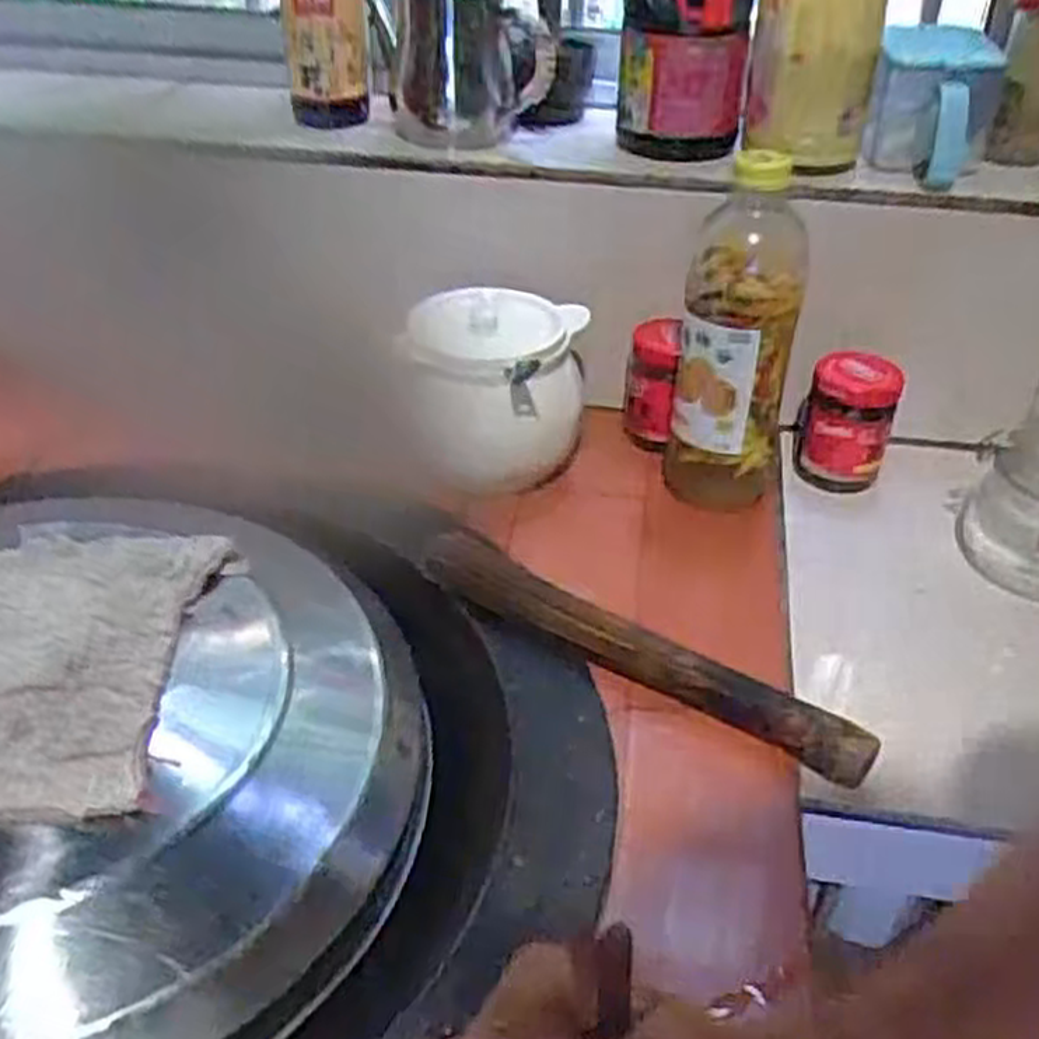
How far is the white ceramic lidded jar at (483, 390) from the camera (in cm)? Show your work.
Edge pixels: (493, 288), (493, 493)
Actual size ≈ 15.9 cm
Size in pixels = 493 − 288 = 205 px
Focal length ≈ 1050 px
Distance from the camera = focal length × actual size / size in pixels = 1050 × 15.9 / 205 = 81.4 cm
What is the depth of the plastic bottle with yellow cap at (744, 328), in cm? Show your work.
Edge pixels: (772, 151), (703, 507)
Actual size ≈ 26.7 cm
Size in pixels = √((772 − 703)² + (507 − 151)²) = 363 px
Distance from the camera = focal length × actual size / size in pixels = 1050 × 26.7 / 363 = 77.2 cm
